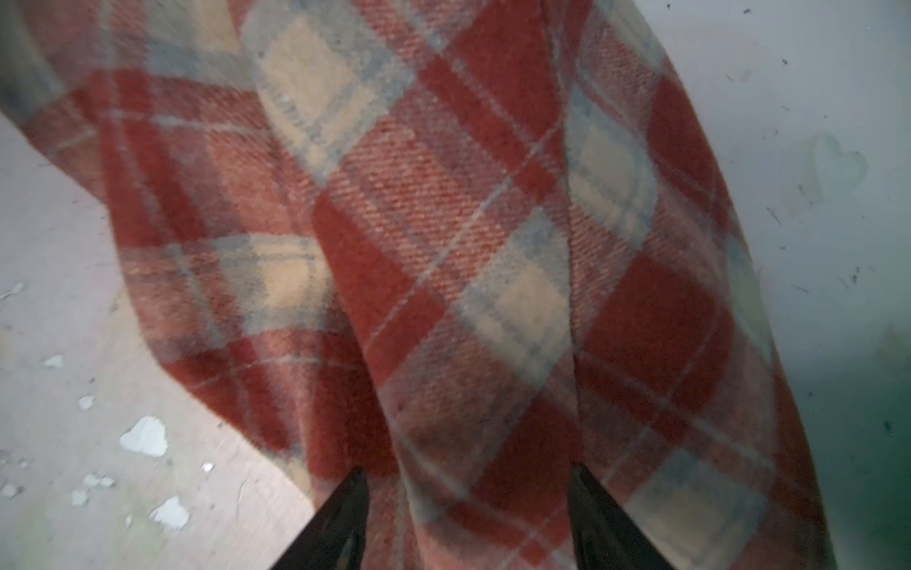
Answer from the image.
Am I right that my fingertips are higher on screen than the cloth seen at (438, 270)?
No
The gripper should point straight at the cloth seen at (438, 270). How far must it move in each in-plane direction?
Left 6 millimeters and up 51 millimeters
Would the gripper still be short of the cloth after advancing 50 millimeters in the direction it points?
No
